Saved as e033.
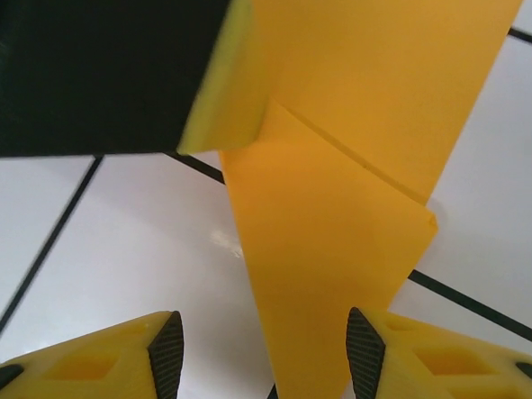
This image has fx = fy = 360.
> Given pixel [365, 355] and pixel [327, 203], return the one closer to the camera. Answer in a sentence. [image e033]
The nearer to the camera, of pixel [365, 355] and pixel [327, 203], is pixel [365, 355].
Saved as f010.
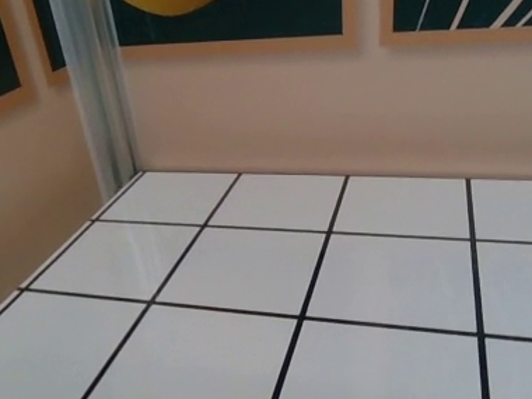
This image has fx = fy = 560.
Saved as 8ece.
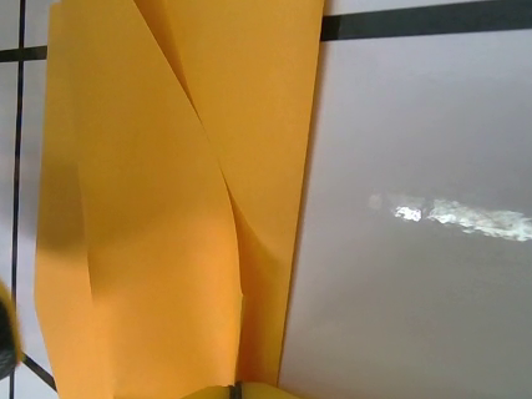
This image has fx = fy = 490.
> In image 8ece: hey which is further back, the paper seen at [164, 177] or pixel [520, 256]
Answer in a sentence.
Looking at the paper seen at [164, 177] and pixel [520, 256], the one further back is the paper seen at [164, 177].
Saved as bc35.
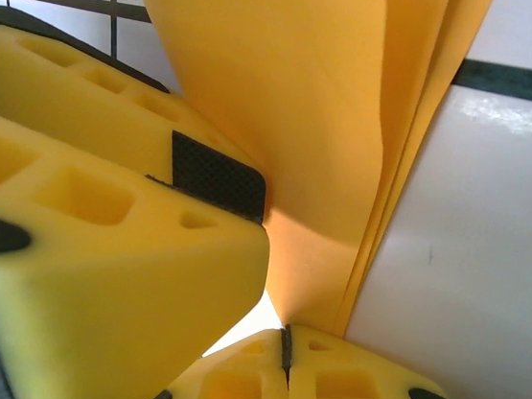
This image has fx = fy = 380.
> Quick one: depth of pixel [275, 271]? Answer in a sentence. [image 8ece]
As far as I can tell, pixel [275, 271] is 8.9 centimetres from the camera.
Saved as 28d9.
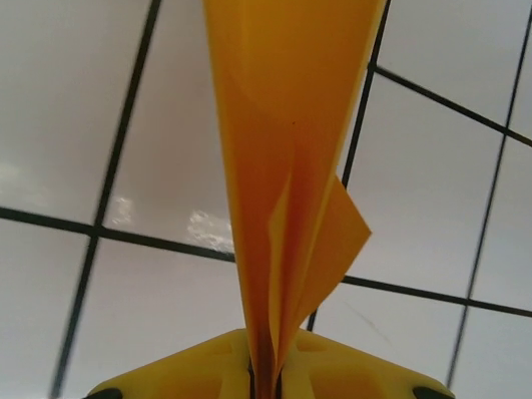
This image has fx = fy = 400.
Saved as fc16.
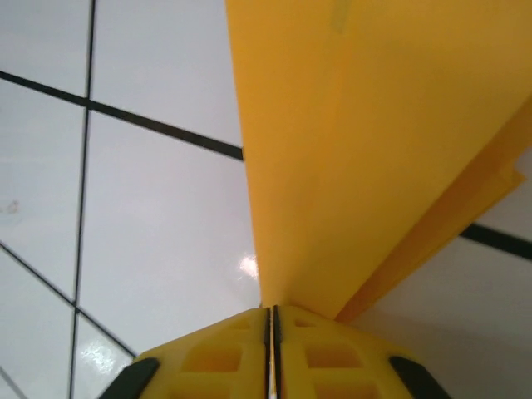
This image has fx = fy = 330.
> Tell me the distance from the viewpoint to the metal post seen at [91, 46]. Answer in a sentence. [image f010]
Looking through the camera, the metal post seen at [91, 46] is about 51.5 centimetres away.
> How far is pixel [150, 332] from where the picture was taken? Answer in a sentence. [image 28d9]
In camera coordinates, pixel [150, 332] has a depth of 15.2 centimetres.
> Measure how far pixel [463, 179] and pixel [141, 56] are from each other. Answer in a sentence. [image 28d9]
Measured point to point, pixel [463, 179] and pixel [141, 56] are 17.5 centimetres apart.
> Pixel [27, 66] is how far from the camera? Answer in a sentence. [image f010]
The depth at pixel [27, 66] is 46.1 centimetres.
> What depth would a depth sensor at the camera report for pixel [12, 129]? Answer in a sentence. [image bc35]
The range from the camera to pixel [12, 129] is 5.0 centimetres.
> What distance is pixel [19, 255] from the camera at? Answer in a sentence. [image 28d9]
The estimated depth of pixel [19, 255] from the camera is 13.2 centimetres.
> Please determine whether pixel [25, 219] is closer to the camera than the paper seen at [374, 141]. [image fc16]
no
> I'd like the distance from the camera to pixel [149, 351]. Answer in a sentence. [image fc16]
Pixel [149, 351] appears at a camera distance of 6.7 centimetres.
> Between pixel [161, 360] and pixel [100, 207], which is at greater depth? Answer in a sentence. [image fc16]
Of pixel [161, 360] and pixel [100, 207], the camera is farther from pixel [100, 207].
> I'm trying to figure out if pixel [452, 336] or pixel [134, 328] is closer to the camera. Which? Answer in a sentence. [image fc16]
Of pixel [452, 336] and pixel [134, 328], the lower depth value goes to pixel [452, 336].
